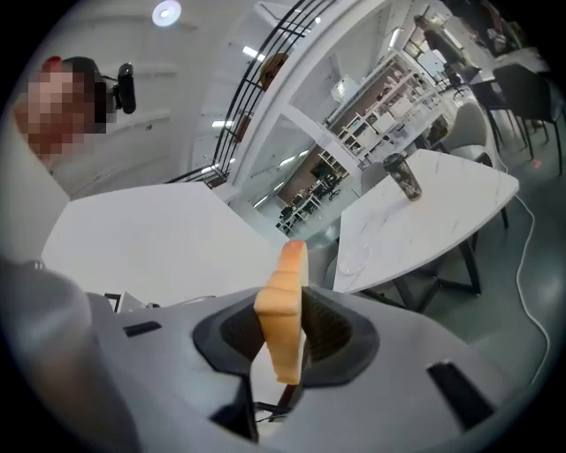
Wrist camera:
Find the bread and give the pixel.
column 283, row 304
